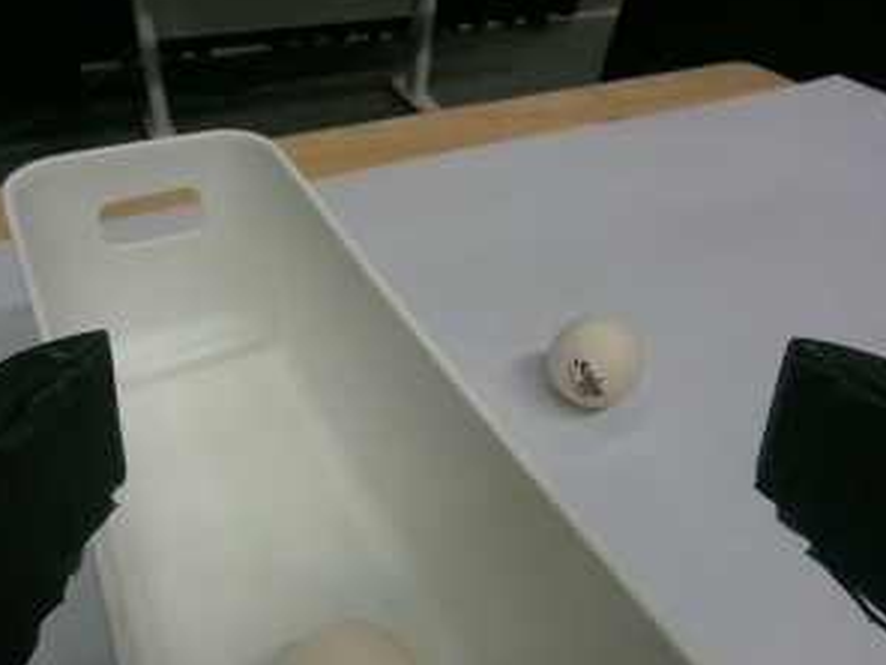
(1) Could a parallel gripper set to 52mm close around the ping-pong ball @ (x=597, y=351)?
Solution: Yes.
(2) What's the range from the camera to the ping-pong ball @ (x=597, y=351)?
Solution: 270mm.
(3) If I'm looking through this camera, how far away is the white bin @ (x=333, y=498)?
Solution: 249mm.
